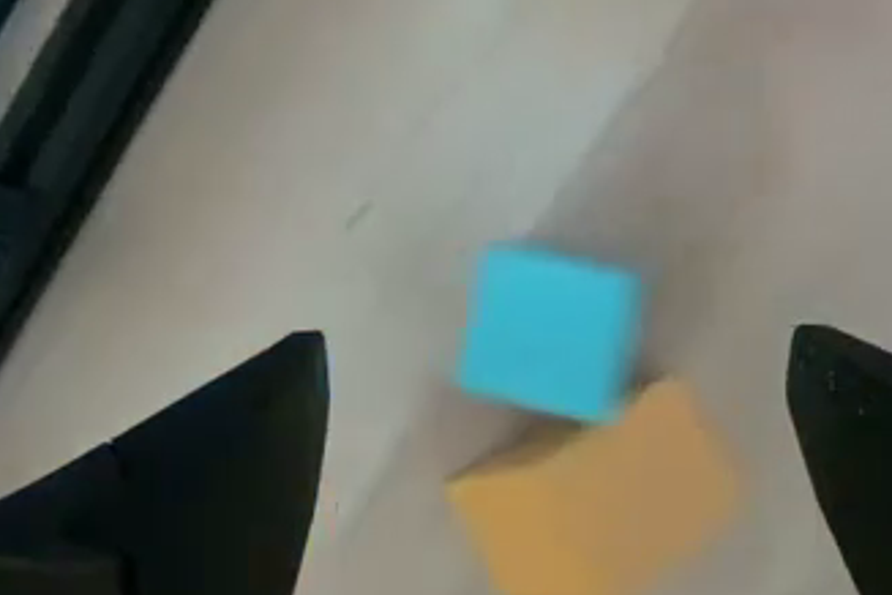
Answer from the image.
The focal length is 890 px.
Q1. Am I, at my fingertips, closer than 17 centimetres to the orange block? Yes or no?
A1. yes

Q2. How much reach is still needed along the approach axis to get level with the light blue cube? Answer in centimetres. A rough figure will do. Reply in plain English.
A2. I'd say 6 centimetres.

